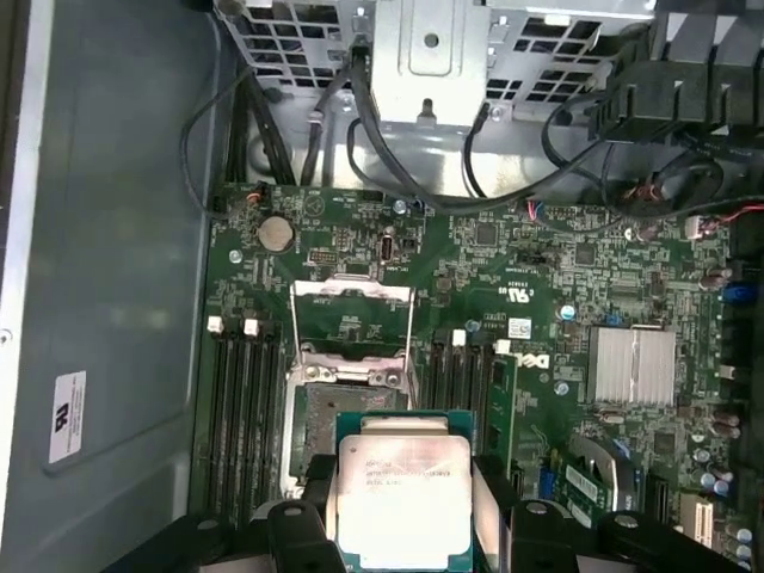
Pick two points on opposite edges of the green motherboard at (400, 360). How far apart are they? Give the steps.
Physical size ≈ 29.9 cm
Endpoints: (201, 352), (717, 375)
Size in pixels = √((717 − 201)² + (375 − 352)²) = 517 px
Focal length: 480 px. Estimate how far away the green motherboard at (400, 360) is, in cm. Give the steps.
Distance = focal length × physical size / size in pixels = 480 × 29.9 / 517 = 27.8 cm
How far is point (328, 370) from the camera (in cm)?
27.1
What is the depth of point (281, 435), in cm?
27.3
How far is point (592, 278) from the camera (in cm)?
27.4
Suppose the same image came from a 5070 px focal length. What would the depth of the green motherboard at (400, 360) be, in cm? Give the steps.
Distance = focal length × physical size / size in pixels = 5070 × 29.9 / 517 = 293.2 cm
